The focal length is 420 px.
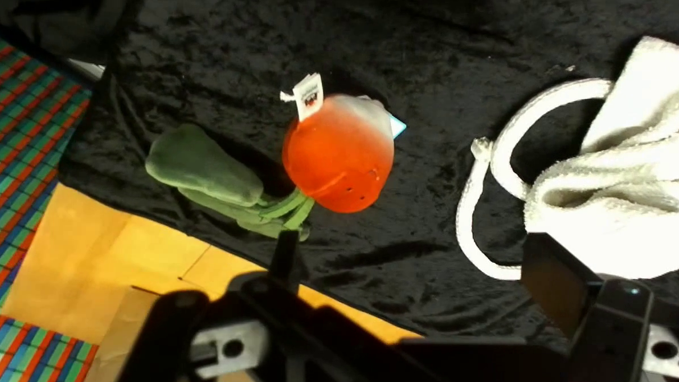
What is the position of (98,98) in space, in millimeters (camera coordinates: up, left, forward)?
(67, 174, 300)

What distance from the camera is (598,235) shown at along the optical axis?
28.8 cm

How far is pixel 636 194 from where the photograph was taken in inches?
10.81

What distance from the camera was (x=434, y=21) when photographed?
0.261 meters

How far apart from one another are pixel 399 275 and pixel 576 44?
10.34 inches

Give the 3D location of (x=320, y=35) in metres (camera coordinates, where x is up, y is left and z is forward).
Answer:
(0.100, 0.012, 0.268)

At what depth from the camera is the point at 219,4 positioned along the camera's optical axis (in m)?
0.255

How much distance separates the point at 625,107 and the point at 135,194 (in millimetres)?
377

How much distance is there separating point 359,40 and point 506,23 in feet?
0.302

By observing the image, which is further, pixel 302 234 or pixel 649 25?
pixel 302 234

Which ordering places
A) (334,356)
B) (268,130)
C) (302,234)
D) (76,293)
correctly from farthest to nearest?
(76,293) → (302,234) → (268,130) → (334,356)

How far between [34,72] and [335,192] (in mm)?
1066

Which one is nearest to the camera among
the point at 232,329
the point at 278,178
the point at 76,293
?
the point at 232,329

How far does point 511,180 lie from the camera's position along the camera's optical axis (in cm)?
32.0

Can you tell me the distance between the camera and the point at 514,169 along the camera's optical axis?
339mm

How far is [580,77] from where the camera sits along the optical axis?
0.929ft

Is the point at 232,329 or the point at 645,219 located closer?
the point at 232,329

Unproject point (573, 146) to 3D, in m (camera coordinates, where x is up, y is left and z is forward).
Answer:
(0.034, -0.179, 0.323)

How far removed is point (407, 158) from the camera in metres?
0.336

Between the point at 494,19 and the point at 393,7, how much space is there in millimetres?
63

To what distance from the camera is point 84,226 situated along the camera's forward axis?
39.3 centimetres

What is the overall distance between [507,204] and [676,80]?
14.5cm
